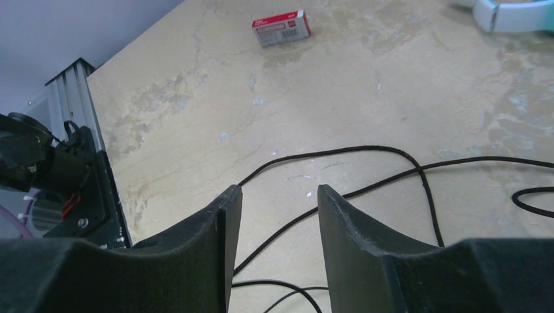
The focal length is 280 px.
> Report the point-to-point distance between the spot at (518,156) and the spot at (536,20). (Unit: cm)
13.5 centimeters
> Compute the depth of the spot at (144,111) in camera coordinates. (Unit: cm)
47.0 centimeters
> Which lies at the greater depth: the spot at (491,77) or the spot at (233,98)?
the spot at (233,98)
